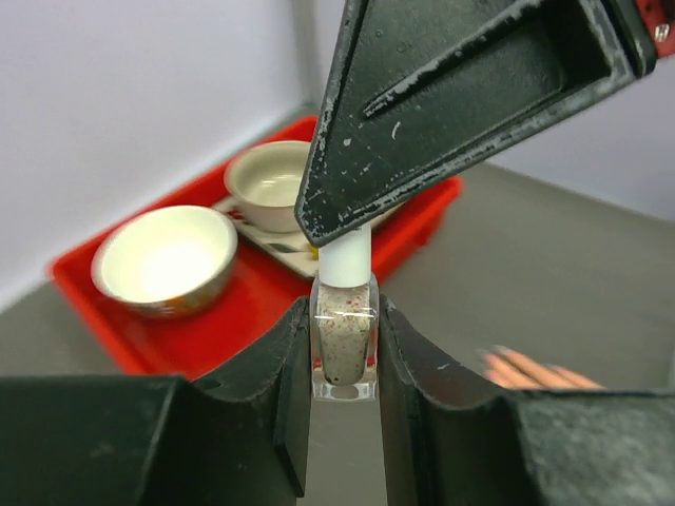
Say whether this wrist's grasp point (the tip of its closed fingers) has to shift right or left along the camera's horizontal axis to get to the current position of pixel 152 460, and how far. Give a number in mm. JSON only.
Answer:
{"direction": "left", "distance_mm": 17}

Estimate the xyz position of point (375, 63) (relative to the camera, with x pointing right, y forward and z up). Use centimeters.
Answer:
(0.8, 9.9, 4.6)

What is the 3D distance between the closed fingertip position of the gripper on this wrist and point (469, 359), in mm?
345

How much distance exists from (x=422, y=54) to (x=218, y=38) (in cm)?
68.8

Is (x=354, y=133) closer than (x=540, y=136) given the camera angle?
Yes

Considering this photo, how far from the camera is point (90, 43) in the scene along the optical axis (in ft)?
1.713

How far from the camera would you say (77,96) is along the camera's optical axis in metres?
0.534

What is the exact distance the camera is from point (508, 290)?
51.0cm

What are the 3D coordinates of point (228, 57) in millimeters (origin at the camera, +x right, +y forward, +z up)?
(-195, 698, 335)

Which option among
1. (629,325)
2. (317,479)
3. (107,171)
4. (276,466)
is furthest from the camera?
(107,171)

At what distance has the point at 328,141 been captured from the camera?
0.360ft

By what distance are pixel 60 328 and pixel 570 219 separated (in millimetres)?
697

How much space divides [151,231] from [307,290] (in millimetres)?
210

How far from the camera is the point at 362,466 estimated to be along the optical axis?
0.382 metres

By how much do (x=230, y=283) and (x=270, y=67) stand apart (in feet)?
1.532

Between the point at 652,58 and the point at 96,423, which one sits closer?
the point at 96,423

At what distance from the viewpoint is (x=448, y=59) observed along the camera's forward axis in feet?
0.295

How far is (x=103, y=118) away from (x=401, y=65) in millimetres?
607

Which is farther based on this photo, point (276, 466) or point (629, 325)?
point (629, 325)

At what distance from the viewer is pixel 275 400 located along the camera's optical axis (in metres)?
0.070

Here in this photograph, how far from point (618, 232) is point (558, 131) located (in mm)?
171

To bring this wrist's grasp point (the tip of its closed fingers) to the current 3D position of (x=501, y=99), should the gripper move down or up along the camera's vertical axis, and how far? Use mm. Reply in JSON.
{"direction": "up", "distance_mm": 53}

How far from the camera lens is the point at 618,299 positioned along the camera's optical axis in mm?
492

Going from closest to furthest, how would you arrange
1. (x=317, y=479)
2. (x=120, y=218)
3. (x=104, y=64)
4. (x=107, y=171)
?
(x=317, y=479) < (x=104, y=64) < (x=107, y=171) < (x=120, y=218)

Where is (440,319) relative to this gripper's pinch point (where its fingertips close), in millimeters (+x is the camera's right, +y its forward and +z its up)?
(114, 337, -59)

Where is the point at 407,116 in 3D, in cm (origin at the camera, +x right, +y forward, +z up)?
(1.6, 10.0, 3.3)

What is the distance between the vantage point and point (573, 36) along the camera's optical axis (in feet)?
0.257
